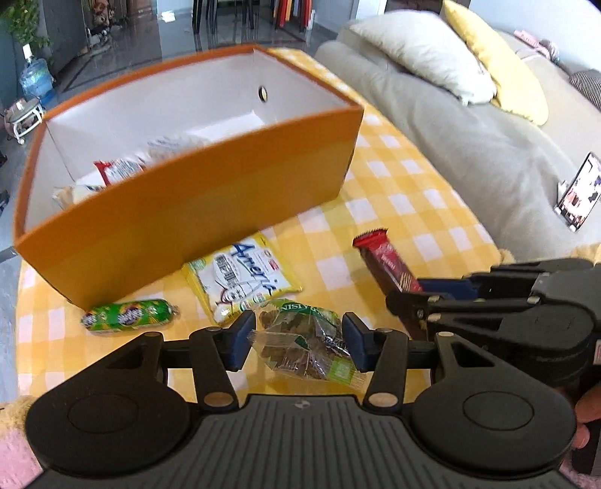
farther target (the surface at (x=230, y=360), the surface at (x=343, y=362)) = The surface at (x=343, y=362)
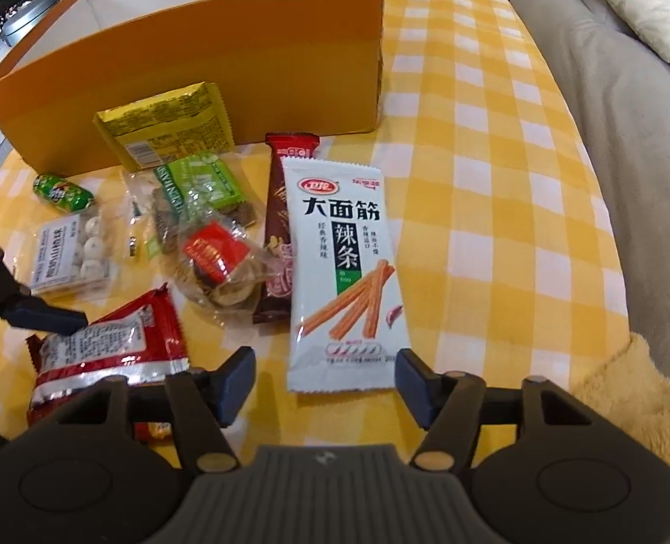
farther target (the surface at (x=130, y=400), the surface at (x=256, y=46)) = The surface at (x=256, y=46)
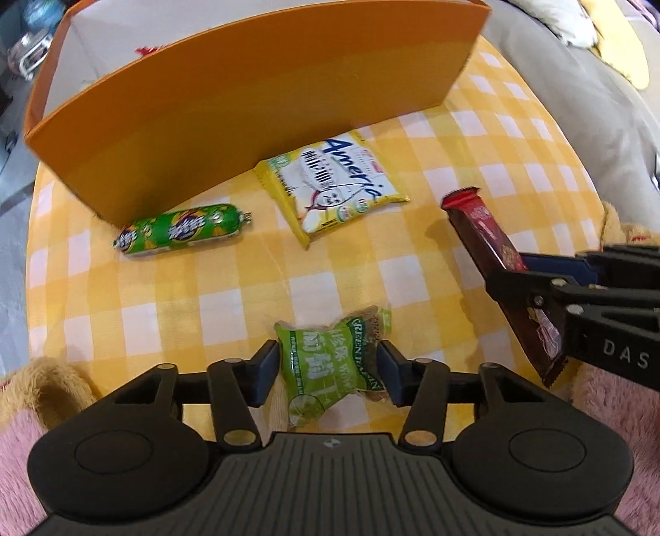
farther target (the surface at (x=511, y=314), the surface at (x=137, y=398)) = The surface at (x=511, y=314)
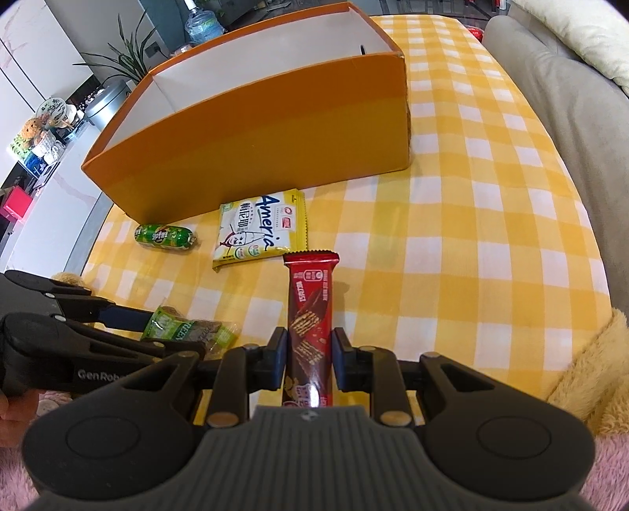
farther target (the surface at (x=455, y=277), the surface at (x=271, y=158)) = The surface at (x=271, y=158)
